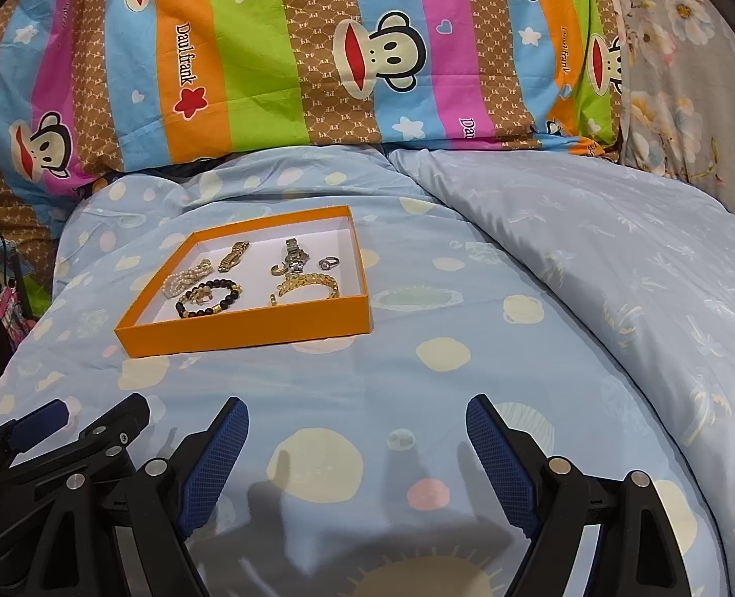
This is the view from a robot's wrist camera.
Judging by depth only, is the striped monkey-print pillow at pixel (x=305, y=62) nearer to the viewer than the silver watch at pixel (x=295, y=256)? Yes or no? no
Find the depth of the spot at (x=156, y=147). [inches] The camera is 18.9 in from the spot at (x=156, y=147).
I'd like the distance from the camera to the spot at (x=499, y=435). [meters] 0.080 m.
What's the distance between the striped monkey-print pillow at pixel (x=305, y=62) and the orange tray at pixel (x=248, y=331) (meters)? 0.544 m
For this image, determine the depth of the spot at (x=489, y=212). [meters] I'd say 0.329 m.
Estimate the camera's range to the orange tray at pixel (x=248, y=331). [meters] I'd say 0.209 m.
